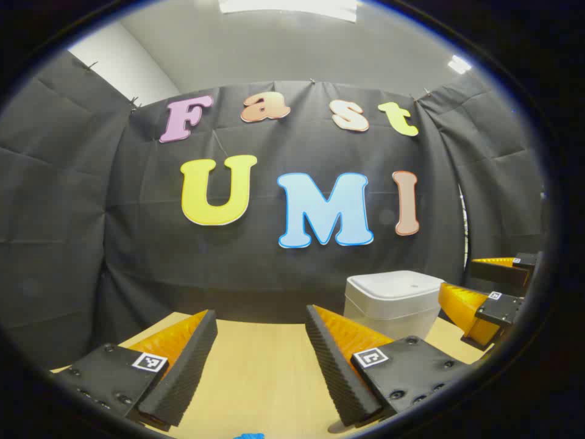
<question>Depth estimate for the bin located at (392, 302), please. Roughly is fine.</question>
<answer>30 cm.</answer>
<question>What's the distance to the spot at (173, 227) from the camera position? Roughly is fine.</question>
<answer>69 cm.</answer>
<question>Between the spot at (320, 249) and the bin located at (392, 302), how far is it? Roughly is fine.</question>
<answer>45 cm.</answer>
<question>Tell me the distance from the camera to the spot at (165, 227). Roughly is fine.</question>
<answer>68 cm.</answer>
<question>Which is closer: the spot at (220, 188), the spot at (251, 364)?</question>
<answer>The spot at (251, 364).</answer>
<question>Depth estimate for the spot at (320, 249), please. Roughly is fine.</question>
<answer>74 cm.</answer>
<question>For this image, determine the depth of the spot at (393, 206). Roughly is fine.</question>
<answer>73 cm.</answer>
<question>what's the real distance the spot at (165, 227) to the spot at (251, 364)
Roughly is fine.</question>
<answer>67 cm.</answer>
